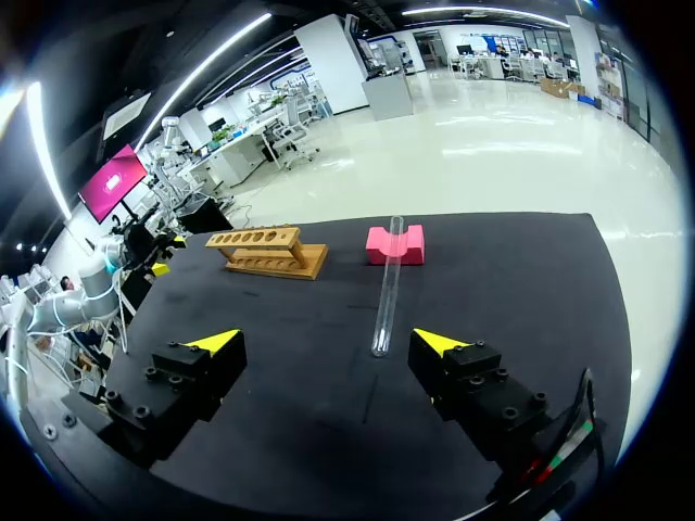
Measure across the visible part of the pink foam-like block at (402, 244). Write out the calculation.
Physical span ≈ 8.0 cm
Edges: (366, 244), (424, 244)
Span in the image = 424 - 366 = 58 px
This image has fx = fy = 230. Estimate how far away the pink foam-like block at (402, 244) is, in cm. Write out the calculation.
Distance = focal length · physical span / span in the image = 230 · 8.0 / 58 = 31.7 cm
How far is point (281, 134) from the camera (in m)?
2.947
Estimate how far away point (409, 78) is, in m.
4.188
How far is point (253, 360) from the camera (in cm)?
29.8
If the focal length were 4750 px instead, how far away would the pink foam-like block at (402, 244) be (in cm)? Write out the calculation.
Distance = focal length · physical span / span in the image = 4750 · 8.0 / 58 = 655.2 cm
